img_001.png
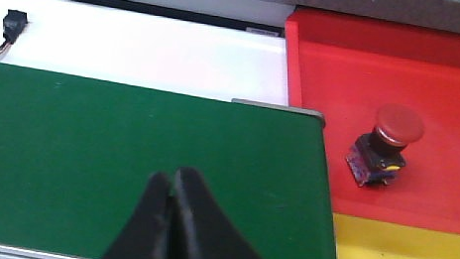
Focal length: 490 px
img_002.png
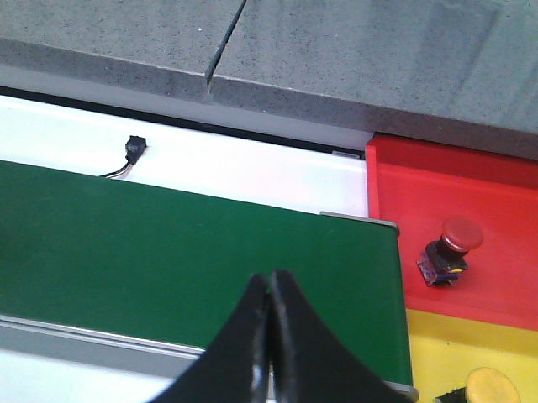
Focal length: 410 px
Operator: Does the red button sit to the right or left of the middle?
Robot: Right
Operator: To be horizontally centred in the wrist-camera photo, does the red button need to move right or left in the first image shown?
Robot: Left
